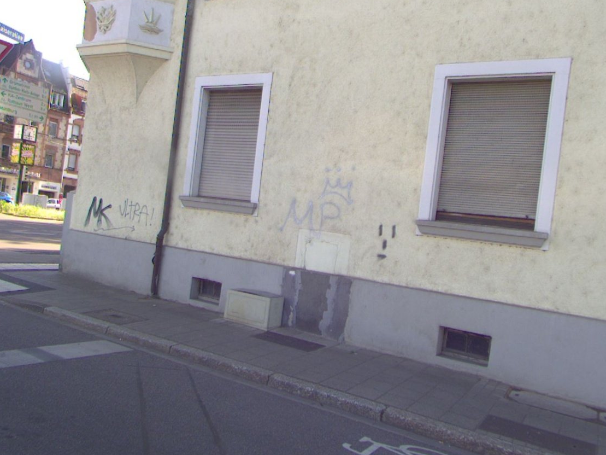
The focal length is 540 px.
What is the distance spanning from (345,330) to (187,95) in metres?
4.60

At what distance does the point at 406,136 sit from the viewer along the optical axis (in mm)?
7034

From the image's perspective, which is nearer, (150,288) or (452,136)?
(452,136)

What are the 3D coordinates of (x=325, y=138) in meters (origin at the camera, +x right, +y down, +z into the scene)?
(0.32, -1.21, 7.62)

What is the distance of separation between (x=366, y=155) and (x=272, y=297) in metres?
2.29

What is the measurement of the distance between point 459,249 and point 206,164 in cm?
437

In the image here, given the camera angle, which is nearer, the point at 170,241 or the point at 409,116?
the point at 409,116

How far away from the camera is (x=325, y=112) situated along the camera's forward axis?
7.62m

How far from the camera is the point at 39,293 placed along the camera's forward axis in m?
8.38

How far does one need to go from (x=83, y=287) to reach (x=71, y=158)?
209 ft

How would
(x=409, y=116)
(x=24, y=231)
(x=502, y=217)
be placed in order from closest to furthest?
(x=502, y=217)
(x=409, y=116)
(x=24, y=231)

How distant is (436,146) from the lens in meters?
6.84

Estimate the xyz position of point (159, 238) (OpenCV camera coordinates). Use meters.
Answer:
(-2.37, 0.17, 8.85)

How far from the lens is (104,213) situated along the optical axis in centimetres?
979

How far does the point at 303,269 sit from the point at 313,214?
2.54 ft

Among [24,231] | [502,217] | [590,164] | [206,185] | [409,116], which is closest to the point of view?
[590,164]

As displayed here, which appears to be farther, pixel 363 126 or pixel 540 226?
pixel 363 126

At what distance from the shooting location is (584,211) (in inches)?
236

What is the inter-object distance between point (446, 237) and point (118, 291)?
18.6 feet

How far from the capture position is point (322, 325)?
7395 mm

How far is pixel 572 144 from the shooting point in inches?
240

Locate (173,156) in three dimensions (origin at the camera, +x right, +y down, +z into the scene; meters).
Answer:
(-2.15, -1.13, 8.87)

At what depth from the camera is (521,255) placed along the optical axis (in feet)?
20.6
